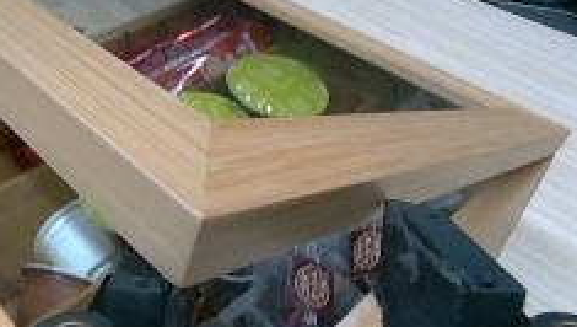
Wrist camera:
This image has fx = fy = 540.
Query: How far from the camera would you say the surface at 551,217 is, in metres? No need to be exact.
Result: 0.33 metres.
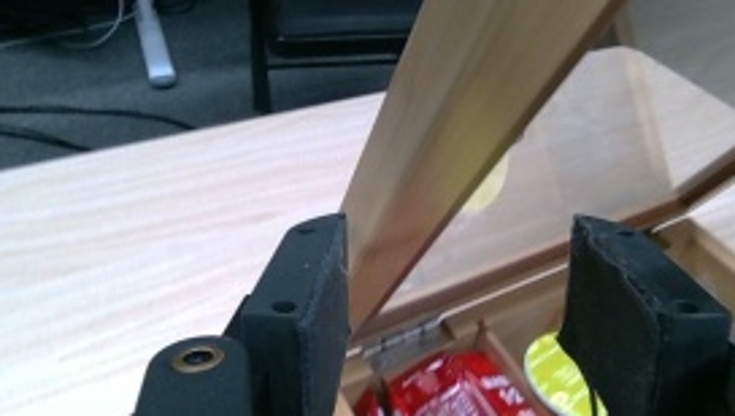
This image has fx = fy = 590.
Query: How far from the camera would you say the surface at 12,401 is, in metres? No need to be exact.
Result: 0.29 metres.
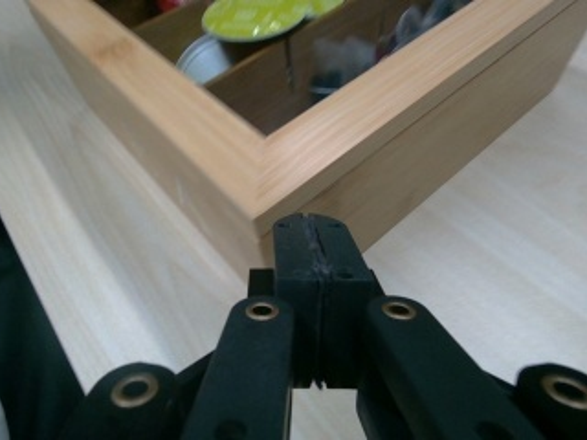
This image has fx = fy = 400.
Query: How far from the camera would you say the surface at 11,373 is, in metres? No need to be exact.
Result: 0.23 metres.
